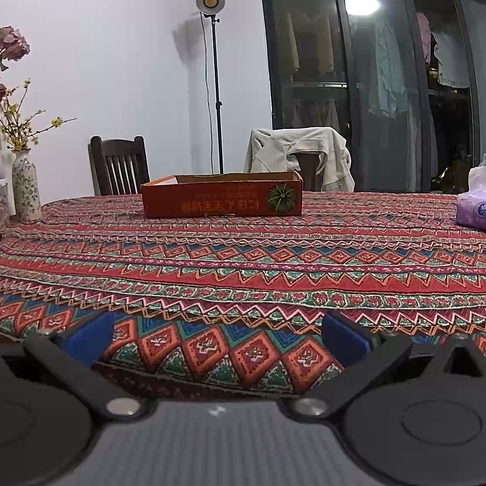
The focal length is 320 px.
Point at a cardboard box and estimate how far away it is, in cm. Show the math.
Pixel: (273, 194)
Opposite edges: (142, 197), (301, 193)
Apparent span = √((301 - 142)² + (197 - 193)²) = 159 px
True span ≈ 32.0 cm
Depth = focal length · true span / apparent span = 320 · 32.0 / 159 = 64.4 cm
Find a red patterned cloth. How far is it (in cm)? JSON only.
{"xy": [218, 304], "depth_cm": 27.8}
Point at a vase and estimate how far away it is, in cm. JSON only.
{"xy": [25, 188], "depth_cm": 70.6}
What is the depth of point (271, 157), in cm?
151.6
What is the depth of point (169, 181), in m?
0.799
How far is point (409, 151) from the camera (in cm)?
232.1
